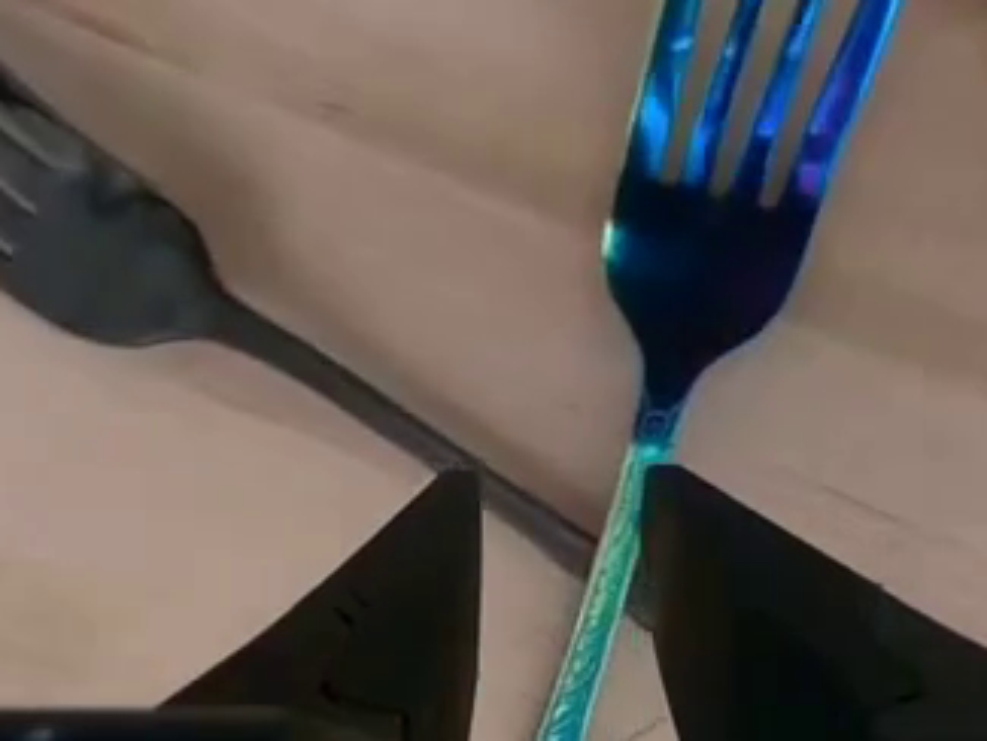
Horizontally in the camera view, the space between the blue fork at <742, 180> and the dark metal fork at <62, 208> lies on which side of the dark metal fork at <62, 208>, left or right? right
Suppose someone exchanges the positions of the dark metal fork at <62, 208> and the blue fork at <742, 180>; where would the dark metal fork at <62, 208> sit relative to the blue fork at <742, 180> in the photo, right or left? right
